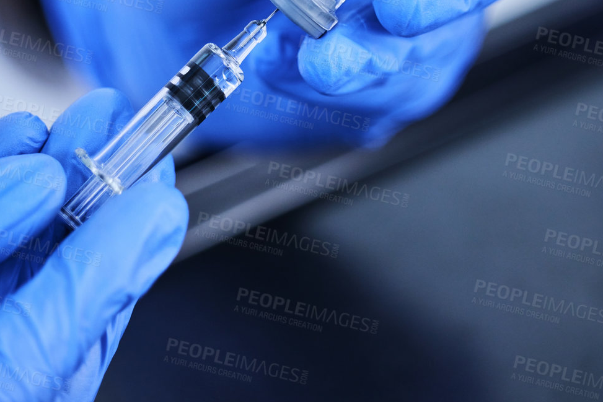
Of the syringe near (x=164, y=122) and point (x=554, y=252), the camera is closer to the syringe near (x=164, y=122).
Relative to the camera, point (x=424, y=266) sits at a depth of 265 mm.
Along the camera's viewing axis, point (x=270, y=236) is 273 mm out.
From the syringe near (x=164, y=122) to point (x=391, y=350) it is 84 mm.
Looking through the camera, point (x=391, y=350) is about 244 mm away.
